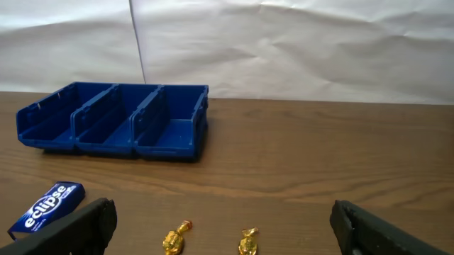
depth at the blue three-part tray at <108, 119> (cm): 43.7
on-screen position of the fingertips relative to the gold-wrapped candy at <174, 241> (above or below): above
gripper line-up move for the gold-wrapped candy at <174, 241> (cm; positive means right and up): -5.8, -15.3
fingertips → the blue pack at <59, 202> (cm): 27.7
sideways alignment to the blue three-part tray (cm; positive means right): -22.8
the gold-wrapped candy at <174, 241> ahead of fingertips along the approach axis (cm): 8.9
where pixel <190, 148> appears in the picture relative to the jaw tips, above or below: above
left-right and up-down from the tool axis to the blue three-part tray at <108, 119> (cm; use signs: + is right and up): -22.8, -11.6
